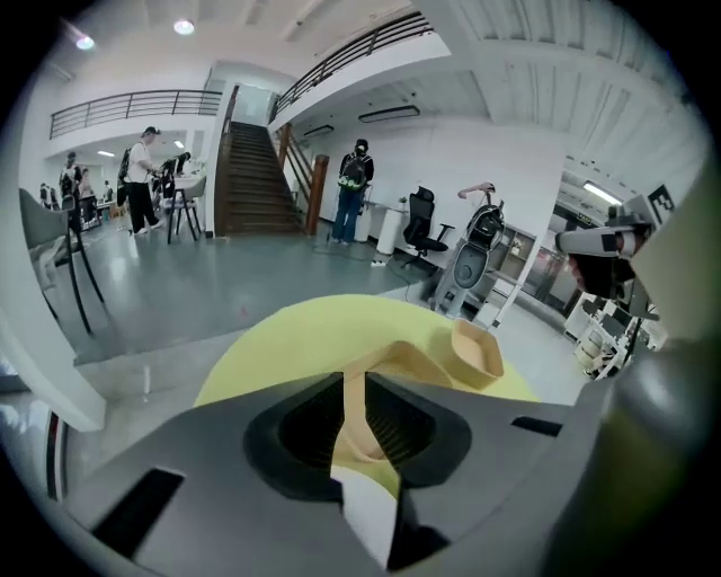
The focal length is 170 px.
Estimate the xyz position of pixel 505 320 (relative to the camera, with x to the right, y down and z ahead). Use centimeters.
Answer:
(234.3, 49.4, 213.6)

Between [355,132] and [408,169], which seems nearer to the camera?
[408,169]

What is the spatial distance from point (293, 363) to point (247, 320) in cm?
73.2

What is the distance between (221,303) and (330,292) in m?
0.729

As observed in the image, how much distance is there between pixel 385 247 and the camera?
2567mm

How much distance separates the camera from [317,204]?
2381mm

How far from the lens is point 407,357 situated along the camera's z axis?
10.24 inches

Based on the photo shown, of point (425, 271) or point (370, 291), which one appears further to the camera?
point (425, 271)

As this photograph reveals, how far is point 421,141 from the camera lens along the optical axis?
6.910ft

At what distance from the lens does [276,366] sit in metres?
0.226

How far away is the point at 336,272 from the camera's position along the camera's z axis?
158.4 centimetres

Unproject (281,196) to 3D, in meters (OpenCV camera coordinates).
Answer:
(-1.324, -1.640, 2.638)

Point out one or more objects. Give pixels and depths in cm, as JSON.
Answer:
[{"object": "staircase", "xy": [254, 180], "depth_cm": 242.2}]

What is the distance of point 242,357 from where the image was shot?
21.5 cm

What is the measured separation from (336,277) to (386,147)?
2.807 metres

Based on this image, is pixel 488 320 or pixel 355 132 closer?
pixel 488 320

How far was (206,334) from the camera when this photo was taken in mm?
635

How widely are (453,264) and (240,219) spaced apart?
2.732 metres
